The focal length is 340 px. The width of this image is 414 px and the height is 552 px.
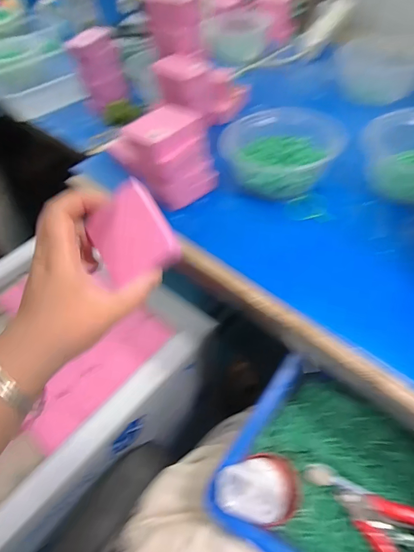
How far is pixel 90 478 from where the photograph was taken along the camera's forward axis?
428 mm

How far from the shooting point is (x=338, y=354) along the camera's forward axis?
0.984ft

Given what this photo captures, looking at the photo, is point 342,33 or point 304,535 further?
point 342,33

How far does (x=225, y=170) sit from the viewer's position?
1.468 feet

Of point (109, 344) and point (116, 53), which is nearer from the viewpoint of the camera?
point (109, 344)

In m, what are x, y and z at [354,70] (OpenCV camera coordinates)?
(0.251, -0.345, 0.602)

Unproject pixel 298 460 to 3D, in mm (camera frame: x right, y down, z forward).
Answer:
(101, 204, 357)

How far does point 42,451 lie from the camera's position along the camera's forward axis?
0.456 m

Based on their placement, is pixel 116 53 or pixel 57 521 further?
pixel 116 53

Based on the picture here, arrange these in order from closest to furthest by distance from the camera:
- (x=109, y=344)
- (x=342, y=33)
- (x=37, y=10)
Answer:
(x=109, y=344) → (x=342, y=33) → (x=37, y=10)

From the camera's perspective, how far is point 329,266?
41.9 centimetres

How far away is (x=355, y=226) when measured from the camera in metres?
0.398

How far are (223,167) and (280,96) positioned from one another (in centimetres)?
25.6

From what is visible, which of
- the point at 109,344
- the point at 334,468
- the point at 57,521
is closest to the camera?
the point at 334,468

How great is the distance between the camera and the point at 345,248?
0.406 meters

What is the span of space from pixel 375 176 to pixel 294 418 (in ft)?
1.043

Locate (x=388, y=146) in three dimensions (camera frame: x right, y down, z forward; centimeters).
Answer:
(23.4, -16.5, 44.8)

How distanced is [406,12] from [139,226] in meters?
0.808

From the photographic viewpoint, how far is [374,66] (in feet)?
1.933

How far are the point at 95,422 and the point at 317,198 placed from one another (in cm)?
39.4

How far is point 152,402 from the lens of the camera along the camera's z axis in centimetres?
47.0

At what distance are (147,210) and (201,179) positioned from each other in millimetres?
193

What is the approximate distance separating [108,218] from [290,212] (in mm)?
238
